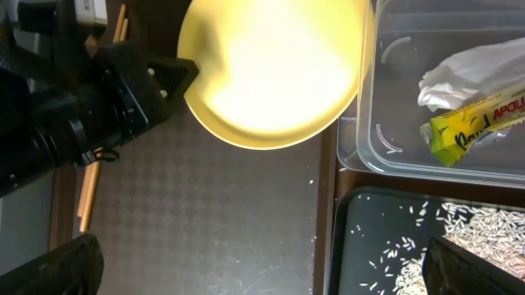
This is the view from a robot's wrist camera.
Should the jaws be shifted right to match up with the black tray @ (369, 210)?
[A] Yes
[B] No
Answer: A
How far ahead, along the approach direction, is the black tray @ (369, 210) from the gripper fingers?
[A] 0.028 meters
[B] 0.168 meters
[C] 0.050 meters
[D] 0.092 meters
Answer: B
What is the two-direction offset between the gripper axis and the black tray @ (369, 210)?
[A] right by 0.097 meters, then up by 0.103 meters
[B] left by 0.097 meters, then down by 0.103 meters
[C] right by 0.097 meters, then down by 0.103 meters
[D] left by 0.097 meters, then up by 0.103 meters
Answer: C
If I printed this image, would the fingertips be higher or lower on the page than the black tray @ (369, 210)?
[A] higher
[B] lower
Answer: B
